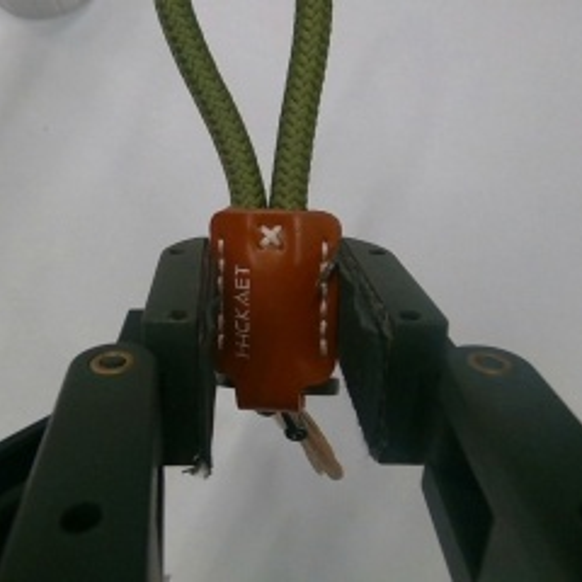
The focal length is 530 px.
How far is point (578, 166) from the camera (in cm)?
22.1
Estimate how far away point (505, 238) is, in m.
0.218
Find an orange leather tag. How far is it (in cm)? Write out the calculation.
Position in the image: (272, 246)
Opposite edges: (276, 212), (276, 411)
Size in pixels = 411 − 212 = 199 px
True size ≈ 3.7 cm
Depth = focal length × true size ÷ size in pixels = 530 × 3.7 ÷ 199 = 9.9 cm
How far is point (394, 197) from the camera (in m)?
0.221
